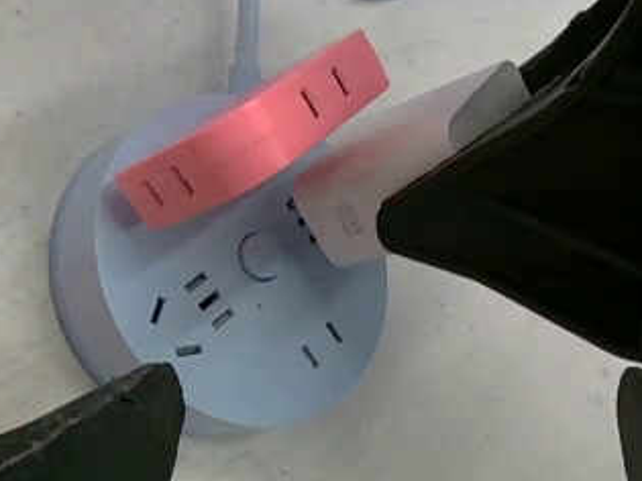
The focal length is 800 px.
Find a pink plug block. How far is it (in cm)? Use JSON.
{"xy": [239, 149], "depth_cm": 17.5}
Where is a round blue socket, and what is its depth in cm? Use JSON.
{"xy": [229, 296], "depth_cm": 22.7}
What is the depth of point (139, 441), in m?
0.131
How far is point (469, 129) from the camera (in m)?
0.205
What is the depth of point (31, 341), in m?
0.214
